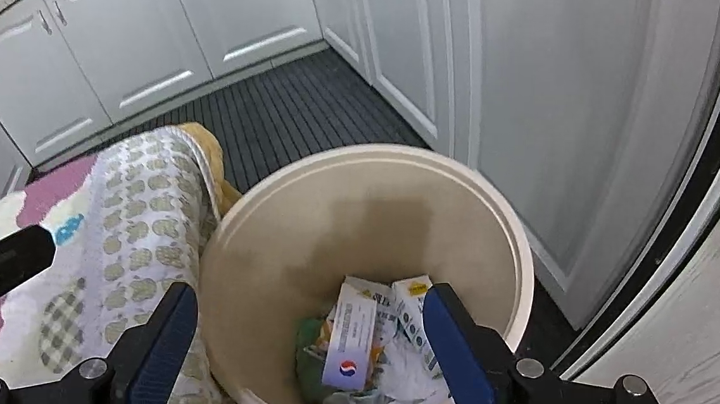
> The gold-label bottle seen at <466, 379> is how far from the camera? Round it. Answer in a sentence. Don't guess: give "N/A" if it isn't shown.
N/A
> Where in the image can you see a tablet box? Don't guess: give "N/A" if it isn't shown.
<352, 341>
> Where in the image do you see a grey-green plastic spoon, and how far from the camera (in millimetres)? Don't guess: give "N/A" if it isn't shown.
N/A
> Give a pixel on a cream round bin, and its distance along the optical axis in millimetres. Don't guess: give "N/A" if it isn't shown.
<522, 279>, 238 mm
